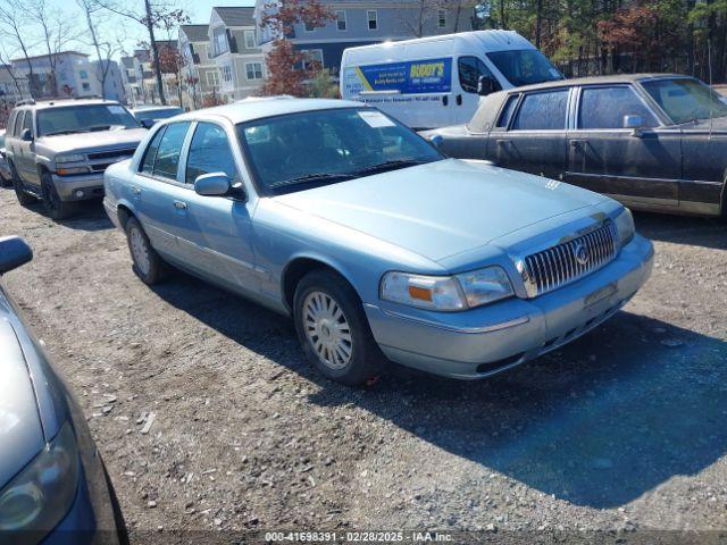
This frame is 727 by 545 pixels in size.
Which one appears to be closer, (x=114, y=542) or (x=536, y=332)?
(x=114, y=542)

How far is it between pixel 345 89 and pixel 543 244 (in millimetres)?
12794

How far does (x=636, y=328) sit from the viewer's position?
4.29 m

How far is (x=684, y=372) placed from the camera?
364cm

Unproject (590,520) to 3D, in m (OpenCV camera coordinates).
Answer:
(0.94, 1.03, 2.60)

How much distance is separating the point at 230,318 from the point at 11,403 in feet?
10.6

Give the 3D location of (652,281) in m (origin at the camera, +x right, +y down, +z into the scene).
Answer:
(2.37, 0.07, 5.12)

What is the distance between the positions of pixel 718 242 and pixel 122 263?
6.29 metres

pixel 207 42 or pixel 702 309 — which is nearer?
pixel 702 309

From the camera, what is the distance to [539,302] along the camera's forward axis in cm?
322

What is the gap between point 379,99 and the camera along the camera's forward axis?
14.2 meters

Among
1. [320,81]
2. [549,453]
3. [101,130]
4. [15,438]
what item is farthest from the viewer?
[320,81]

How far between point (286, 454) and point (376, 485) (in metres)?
0.55

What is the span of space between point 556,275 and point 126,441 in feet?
8.47

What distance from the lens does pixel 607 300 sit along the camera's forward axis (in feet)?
11.7

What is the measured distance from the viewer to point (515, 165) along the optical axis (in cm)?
723

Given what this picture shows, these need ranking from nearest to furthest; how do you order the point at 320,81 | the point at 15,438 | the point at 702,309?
the point at 15,438 → the point at 702,309 → the point at 320,81

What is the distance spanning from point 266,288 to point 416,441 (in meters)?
1.52

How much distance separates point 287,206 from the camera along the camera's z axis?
3.94m

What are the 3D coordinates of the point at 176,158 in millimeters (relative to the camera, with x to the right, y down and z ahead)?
(-1537, -939, 5141)

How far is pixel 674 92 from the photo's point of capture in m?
6.48

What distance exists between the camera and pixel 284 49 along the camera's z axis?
26.0m

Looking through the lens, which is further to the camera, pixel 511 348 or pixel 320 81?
pixel 320 81
